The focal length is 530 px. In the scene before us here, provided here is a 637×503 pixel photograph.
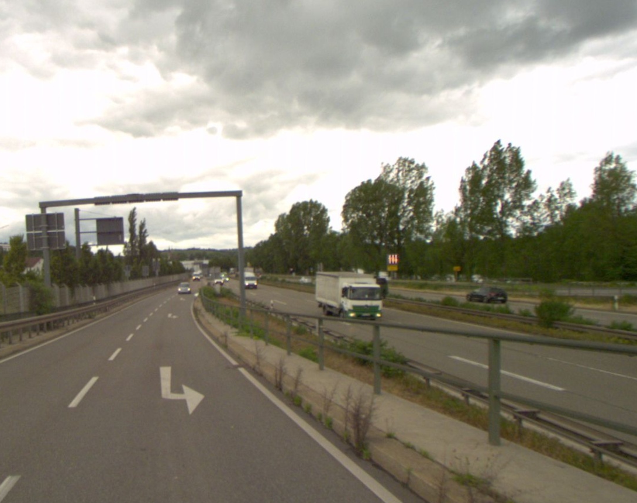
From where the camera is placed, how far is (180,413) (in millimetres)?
7317

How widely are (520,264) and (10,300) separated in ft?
268

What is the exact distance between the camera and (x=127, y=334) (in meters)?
21.8

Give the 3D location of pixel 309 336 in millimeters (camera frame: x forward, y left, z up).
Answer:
(27695, 800, -4284)

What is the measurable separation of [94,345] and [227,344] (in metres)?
5.20

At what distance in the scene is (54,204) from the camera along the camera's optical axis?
90.0 ft

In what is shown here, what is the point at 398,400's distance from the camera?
16.1 m

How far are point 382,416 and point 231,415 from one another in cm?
198

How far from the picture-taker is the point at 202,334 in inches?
842

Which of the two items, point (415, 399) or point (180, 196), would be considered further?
point (180, 196)

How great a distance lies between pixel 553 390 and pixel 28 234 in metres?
25.1

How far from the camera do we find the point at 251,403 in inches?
324

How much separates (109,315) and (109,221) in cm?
1112

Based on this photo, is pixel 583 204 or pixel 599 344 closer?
pixel 599 344

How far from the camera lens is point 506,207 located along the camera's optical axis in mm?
79984

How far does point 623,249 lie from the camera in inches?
2630

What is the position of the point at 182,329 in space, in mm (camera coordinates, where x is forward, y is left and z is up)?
(23998, 6417, -3565)

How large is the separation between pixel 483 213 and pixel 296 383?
257ft

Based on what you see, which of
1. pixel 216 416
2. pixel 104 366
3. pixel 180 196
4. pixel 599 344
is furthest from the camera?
pixel 180 196

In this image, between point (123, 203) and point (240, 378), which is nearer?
point (240, 378)

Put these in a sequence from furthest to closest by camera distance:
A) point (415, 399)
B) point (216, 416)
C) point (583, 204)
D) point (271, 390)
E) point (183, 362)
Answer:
point (583, 204) > point (415, 399) > point (183, 362) > point (271, 390) > point (216, 416)

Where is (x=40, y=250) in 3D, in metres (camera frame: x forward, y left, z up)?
(27.40, 15.79, 0.31)

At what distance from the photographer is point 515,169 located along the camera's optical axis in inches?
3317
